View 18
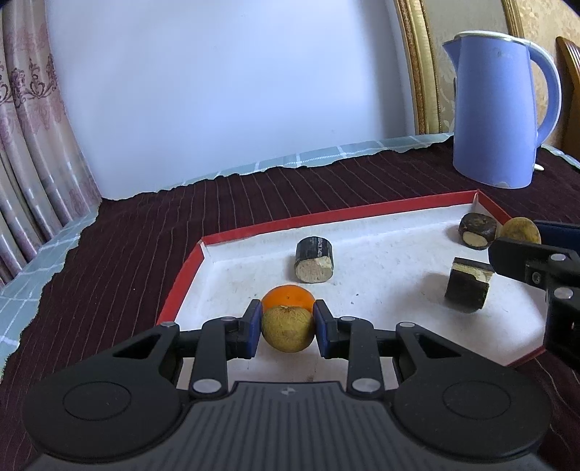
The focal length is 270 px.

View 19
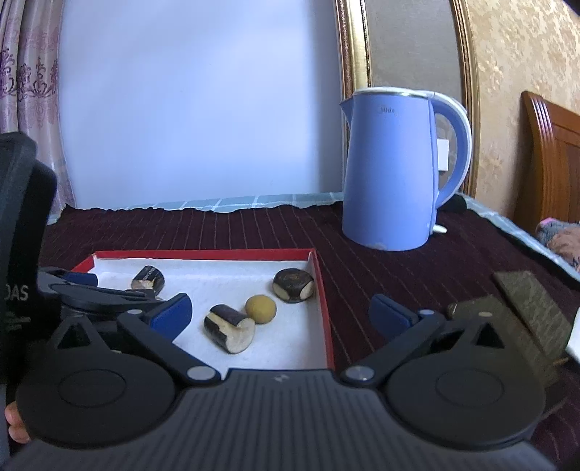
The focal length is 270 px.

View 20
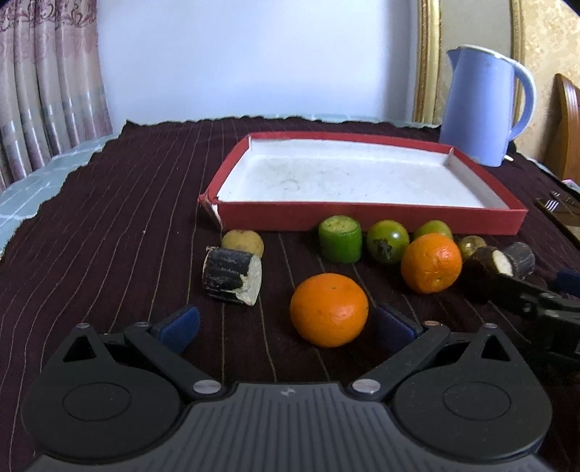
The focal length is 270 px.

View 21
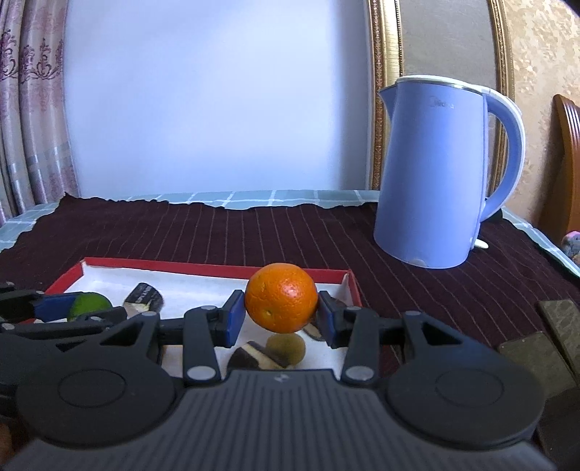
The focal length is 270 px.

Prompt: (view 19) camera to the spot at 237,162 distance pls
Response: 0.87m.

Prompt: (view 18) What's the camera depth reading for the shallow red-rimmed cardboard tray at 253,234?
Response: That's 0.28m.

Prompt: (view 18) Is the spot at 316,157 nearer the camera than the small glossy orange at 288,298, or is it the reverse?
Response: The small glossy orange at 288,298 is nearer.

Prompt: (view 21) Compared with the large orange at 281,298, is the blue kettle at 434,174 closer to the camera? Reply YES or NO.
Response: NO.

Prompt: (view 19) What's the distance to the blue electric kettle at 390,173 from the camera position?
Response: It's roughly 0.35m from the lens.

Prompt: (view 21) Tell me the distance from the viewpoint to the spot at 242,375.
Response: Maybe 0.06m.

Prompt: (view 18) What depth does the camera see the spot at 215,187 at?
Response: About 0.50m from the camera.

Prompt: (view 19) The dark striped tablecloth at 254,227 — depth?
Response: The camera is 0.47m from the dark striped tablecloth at 254,227.

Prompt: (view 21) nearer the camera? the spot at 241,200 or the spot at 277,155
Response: The spot at 241,200 is closest.

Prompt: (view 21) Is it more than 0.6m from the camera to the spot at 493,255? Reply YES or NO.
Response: NO.

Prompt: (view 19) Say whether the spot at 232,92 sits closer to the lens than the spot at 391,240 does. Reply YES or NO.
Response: NO.

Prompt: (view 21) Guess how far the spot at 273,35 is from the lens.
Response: About 0.63m.

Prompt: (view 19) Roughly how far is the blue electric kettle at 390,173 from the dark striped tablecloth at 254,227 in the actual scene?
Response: Straight line: 0.24m.

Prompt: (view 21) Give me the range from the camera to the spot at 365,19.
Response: It's about 0.56m away.

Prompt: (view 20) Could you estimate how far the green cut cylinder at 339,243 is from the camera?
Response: I'd estimate 0.19m.

